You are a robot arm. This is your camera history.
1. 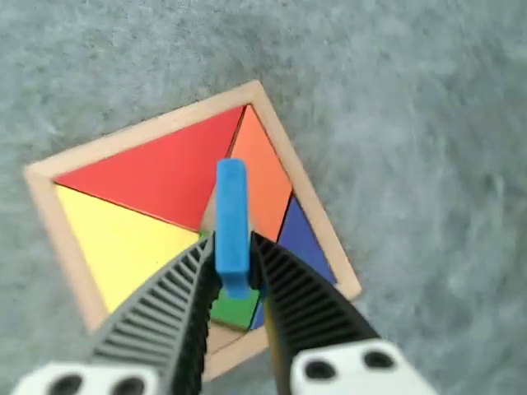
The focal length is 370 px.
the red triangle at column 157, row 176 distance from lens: 17.6 centimetres
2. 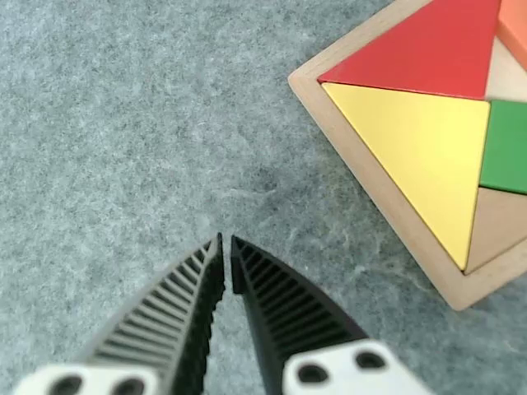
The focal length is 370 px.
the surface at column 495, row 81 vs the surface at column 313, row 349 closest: The surface at column 313, row 349
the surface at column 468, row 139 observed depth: 15.2 centimetres
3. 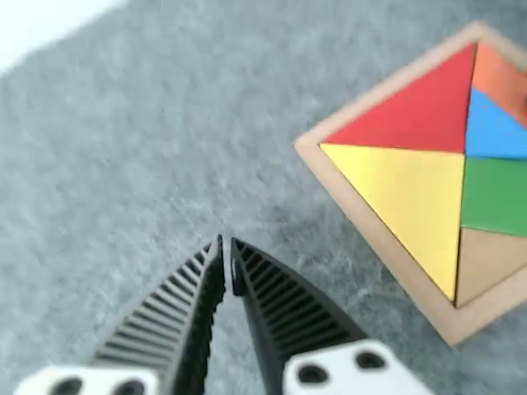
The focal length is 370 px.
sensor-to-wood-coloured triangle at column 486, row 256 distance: 15.4 centimetres
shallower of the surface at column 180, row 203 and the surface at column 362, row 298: The surface at column 362, row 298
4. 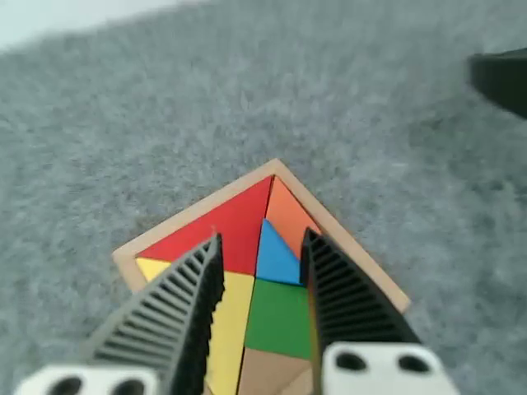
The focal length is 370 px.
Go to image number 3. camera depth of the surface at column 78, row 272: 22.2 centimetres
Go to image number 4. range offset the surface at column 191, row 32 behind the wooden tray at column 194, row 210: 11.5 centimetres
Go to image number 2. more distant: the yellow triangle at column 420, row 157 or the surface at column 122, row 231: The surface at column 122, row 231
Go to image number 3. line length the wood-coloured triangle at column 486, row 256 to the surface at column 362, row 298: 5.4 centimetres
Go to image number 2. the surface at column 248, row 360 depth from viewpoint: 16.2 centimetres
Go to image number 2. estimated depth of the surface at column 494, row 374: 14.3 centimetres
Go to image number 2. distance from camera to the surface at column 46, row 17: 22.2 centimetres
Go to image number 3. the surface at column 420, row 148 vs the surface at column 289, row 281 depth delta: 7.9 centimetres
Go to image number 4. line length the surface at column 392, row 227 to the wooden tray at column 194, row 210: 12.4 centimetres
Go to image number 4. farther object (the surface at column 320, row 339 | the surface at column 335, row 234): The surface at column 335, row 234
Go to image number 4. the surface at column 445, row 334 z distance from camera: 19.9 centimetres
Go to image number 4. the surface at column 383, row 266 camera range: 21.9 centimetres
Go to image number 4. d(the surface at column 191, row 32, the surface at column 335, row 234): 23.9 centimetres
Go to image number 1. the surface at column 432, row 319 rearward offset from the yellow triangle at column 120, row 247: 3.1 centimetres
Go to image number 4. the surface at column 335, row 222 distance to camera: 22.6 centimetres
